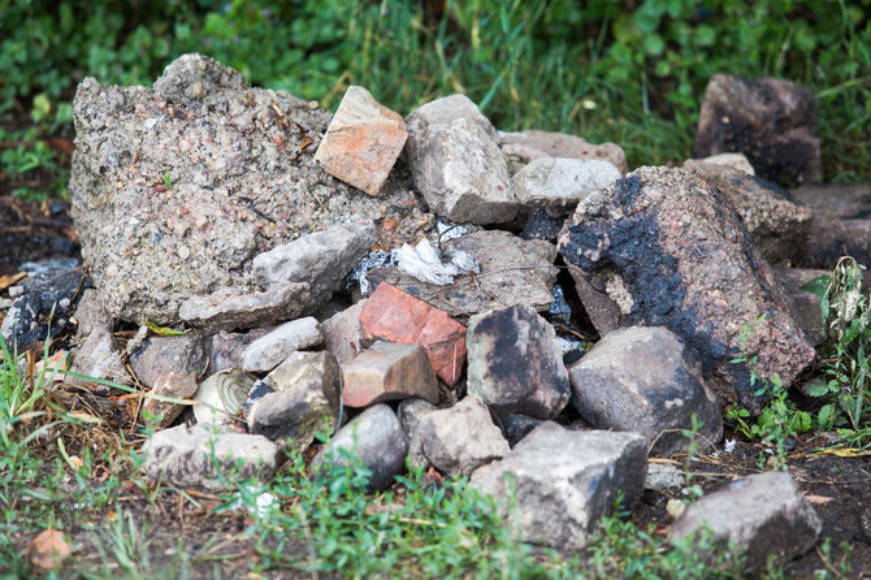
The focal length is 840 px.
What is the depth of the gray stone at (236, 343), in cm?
299.4
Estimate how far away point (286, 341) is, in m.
2.867
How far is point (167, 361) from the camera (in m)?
3.021
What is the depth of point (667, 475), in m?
2.605
